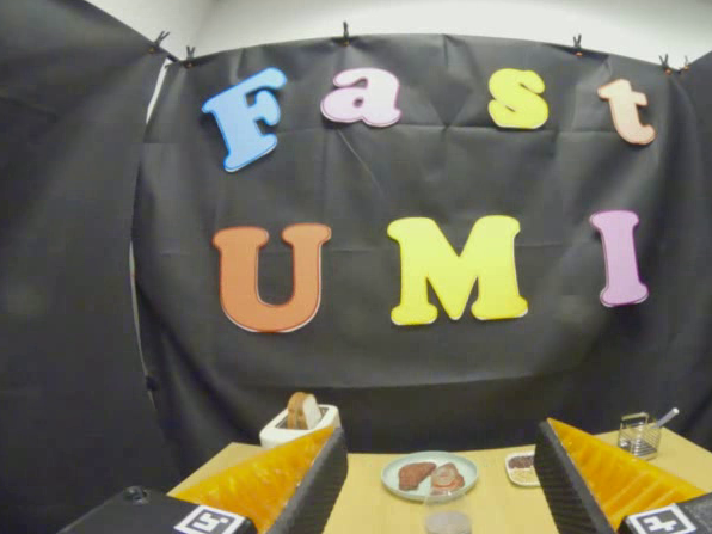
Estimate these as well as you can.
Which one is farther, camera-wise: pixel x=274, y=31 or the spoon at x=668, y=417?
pixel x=274, y=31
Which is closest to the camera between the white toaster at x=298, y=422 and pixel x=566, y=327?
the white toaster at x=298, y=422
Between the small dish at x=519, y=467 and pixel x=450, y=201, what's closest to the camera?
the small dish at x=519, y=467
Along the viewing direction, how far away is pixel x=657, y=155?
approx. 94.8 centimeters
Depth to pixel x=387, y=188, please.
approx. 103.6 centimeters
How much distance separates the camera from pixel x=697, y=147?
approx. 92.0 centimeters
